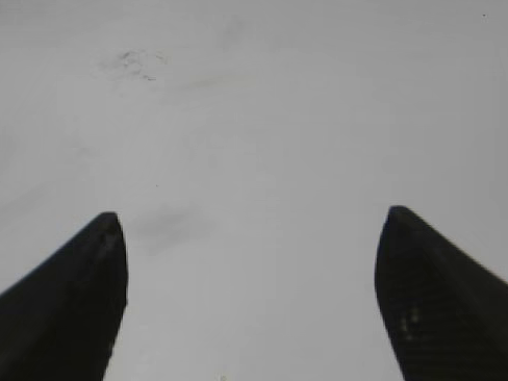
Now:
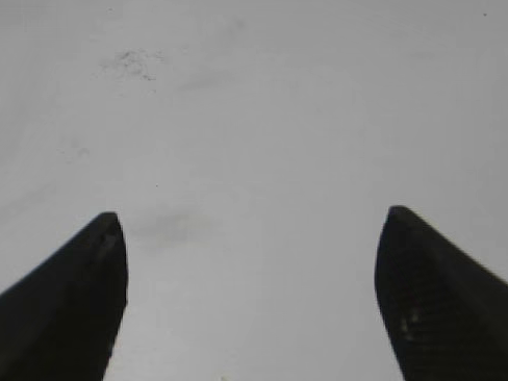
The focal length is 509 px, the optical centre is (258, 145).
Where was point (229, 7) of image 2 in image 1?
[229, 8]
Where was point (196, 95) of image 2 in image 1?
[195, 95]
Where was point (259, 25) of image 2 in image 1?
[259, 25]
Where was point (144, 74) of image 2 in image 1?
[143, 74]
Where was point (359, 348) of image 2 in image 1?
[358, 347]
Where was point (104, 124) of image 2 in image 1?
[104, 124]
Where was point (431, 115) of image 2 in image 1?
[430, 114]
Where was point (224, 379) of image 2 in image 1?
[223, 378]
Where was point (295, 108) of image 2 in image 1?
[294, 108]
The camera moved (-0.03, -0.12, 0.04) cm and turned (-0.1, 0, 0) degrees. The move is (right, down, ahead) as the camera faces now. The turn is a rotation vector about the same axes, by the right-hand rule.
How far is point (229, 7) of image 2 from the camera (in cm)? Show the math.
Match in image 1: (229, 8)
Lens distortion: small
With the camera's turn undone = (229, 8) rotated by (0.1, 0, 0) degrees = (229, 7)
Shift in x = 229 - 229 = 0 px, too small to triangulate
Depth ≈ 52.8 cm
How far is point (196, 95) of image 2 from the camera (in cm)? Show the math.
Match in image 1: (195, 95)
Lens distortion: small
With the camera's turn undone = (195, 95) rotated by (0.1, 0, 0) degrees = (195, 94)
Shift in x = 195 - 196 = -1 px, too small to triangulate
Depth ≈ 45.7 cm
